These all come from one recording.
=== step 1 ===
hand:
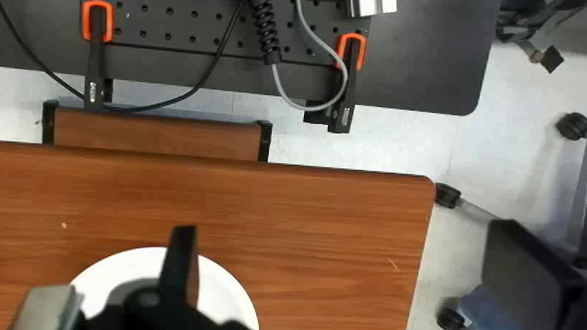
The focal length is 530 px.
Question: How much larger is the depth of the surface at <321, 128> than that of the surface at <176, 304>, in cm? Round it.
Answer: Approximately 123 centimetres

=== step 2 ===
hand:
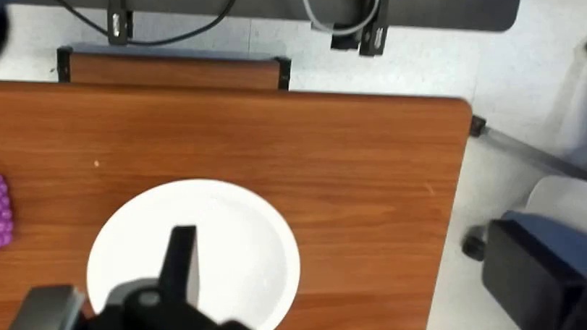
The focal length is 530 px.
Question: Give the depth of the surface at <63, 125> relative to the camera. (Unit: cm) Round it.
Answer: Approximately 50 centimetres

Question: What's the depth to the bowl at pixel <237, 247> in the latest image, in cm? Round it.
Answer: Approximately 57 centimetres

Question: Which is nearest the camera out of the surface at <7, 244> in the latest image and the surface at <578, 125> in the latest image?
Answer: The surface at <7, 244> in the latest image

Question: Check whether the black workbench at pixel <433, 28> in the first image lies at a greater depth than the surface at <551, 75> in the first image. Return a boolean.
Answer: False

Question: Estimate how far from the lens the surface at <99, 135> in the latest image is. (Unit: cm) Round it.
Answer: Approximately 51 centimetres

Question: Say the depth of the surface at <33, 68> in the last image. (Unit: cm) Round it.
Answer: Approximately 115 centimetres

